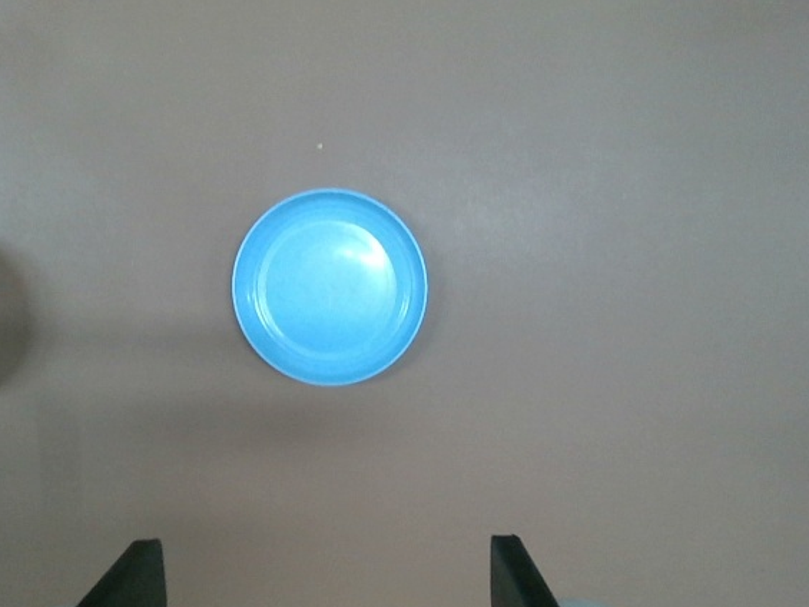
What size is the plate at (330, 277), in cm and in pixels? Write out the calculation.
True size ≈ 19.6 cm
Edges: (330, 189), (330, 384)
Size in the image = 384 − 189 = 195 px
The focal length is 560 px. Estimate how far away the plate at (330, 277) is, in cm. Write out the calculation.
Distance from the camera = focal length × true size ÷ size in the image = 560 × 19.6 ÷ 195 = 56.3 cm
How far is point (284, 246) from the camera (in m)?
0.569
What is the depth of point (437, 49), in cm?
54.6
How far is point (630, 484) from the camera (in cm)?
60.2
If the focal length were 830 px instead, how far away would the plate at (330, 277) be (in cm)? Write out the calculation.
Distance from the camera = focal length × true size ÷ size in the image = 830 × 19.6 ÷ 195 = 83.4 cm
